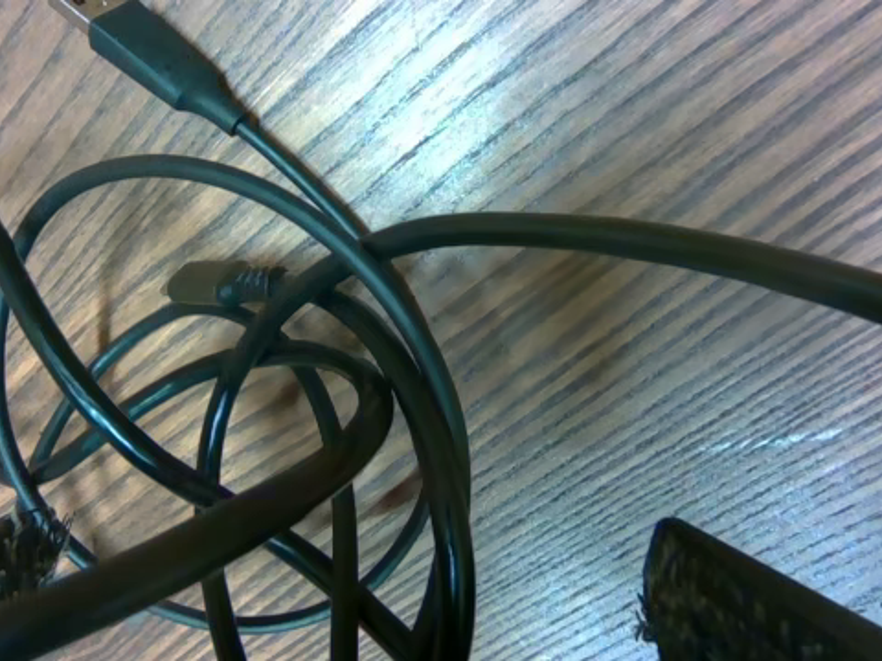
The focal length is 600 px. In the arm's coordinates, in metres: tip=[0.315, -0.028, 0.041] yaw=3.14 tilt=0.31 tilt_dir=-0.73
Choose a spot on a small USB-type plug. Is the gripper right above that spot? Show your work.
Small USB-type plug: at (140, 44)
Going straight down, the gripper lands at: (408, 428)
Gap right in the image ≈ -0.062 m
Gap up in the image ≈ 0.087 m
Image right, in the arm's axes = (cos(yaw), sin(yaw)) = (cos(3.14), sin(3.14)) = (-1.000, 0.002)
Image up, in the arm's axes = (-sin(yaw), cos(yaw)) = (-0.002, -1.000)
Move = gap right × image right + gap up × image up = -0.062 × (-1.000, 0.002) + 0.087 × (-0.002, -1.000) = (0.062, -0.087) m
New position = tip + move = (0.315, -0.028) + (0.062, -0.087) = (0.377, -0.115) m
Length of the move = √(0.062² + (-0.087)²) = 0.107 m
Lined up (within 0.02 m)? 0.107 ≥ 0.02, so no
